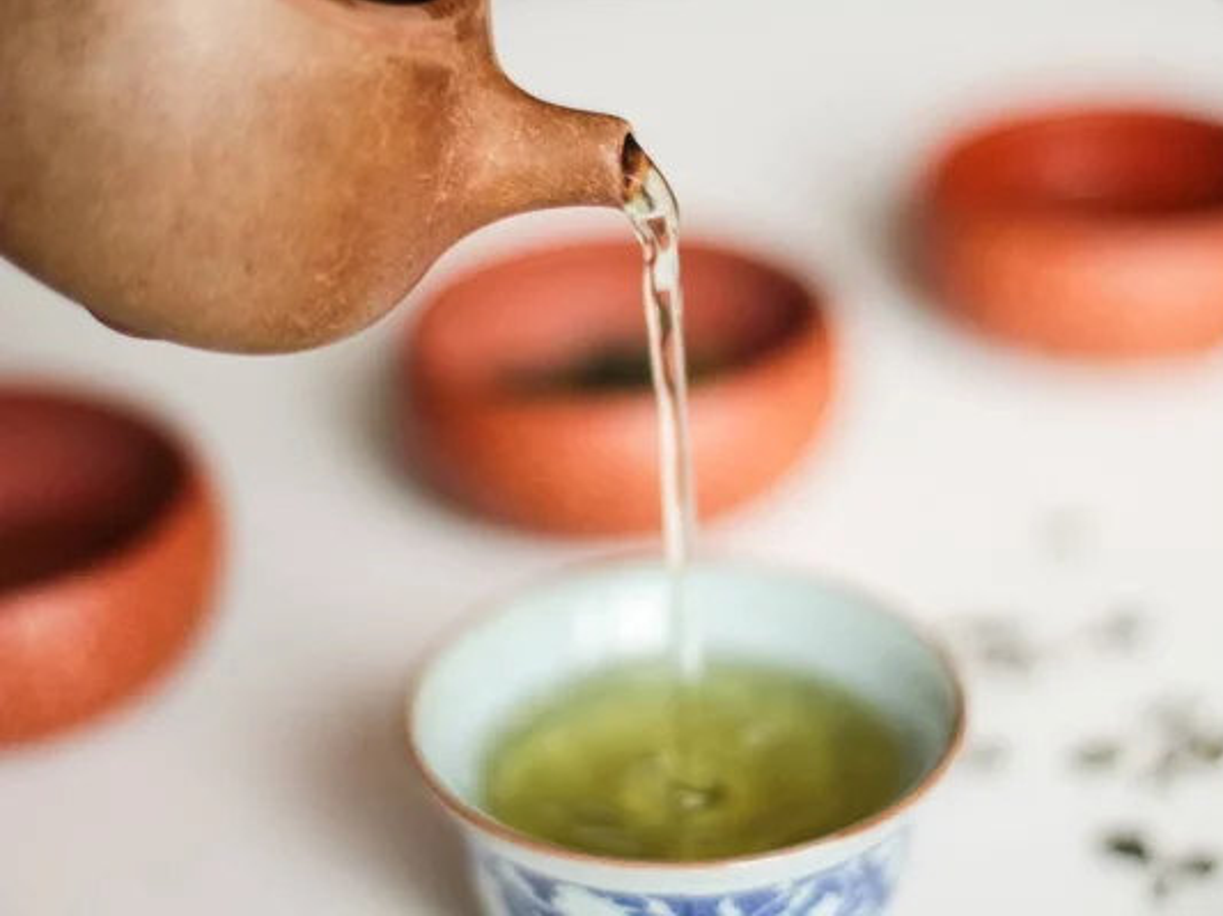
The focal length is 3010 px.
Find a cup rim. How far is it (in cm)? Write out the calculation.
Pixel: (710, 864)
Edges: (402, 722), (967, 722)
Span in pixels = 967 - 402 = 565 px
Actual span ≈ 6.7 cm
Distance from the camera = focal length * actual span / span in pixels = 3010 * 6.7 / 565 = 35.7 cm
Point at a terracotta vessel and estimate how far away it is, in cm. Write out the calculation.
Pixel: (588, 389)
Edges: (400, 407), (831, 361)
Span in pixels = sqrt((831 - 400)^2 + (407 - 361)^2) = 433 px
Actual span ≈ 7.0 cm
Distance from the camera = focal length * actual span / span in pixels = 3010 * 7.0 / 433 = 48.7 cm
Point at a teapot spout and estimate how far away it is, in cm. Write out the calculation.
Pixel: (556, 157)
Edges: (489, 150), (648, 166)
Span in pixels = sqrt((648 - 489)^2 + (166 - 150)^2) = 160 px
Actual span ≈ 1.9 cm
Distance from the camera = focal length * actual span / span in pixels = 3010 * 1.9 / 160 = 35.7 cm
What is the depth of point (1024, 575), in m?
0.459
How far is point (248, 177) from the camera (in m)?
0.326
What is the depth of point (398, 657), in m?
0.450
